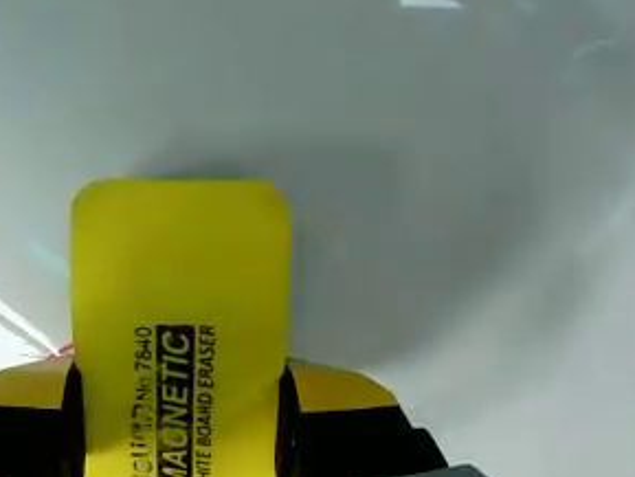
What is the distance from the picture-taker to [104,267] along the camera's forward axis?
0.085m

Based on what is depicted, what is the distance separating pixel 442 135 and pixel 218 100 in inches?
2.73

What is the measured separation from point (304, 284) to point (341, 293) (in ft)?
0.038

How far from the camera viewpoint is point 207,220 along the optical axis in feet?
0.299

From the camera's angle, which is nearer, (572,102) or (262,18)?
(262,18)

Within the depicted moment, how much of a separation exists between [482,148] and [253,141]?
7.5cm

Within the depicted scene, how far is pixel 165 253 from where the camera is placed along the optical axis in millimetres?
88

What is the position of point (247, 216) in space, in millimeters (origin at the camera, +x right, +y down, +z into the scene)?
(-14, -4, 93)

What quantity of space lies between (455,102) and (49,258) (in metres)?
0.131

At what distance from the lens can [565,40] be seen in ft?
0.500

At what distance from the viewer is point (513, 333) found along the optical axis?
15.2 cm

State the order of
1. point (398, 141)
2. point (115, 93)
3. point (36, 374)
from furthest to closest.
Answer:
point (398, 141) > point (115, 93) > point (36, 374)

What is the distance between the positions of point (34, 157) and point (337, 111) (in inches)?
3.44

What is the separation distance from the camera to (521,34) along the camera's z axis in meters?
0.146

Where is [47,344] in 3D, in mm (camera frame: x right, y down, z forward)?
(-74, 33, 113)

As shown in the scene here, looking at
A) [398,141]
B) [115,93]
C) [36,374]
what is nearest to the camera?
[36,374]

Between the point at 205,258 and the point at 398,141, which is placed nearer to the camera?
the point at 205,258

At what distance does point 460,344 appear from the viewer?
0.479 ft

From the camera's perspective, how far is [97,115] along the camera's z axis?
11.2cm

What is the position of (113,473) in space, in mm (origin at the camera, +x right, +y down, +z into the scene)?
(-39, 53, 84)

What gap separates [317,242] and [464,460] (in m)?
0.102

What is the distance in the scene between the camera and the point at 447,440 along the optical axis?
14.9 cm

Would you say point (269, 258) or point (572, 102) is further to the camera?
point (572, 102)
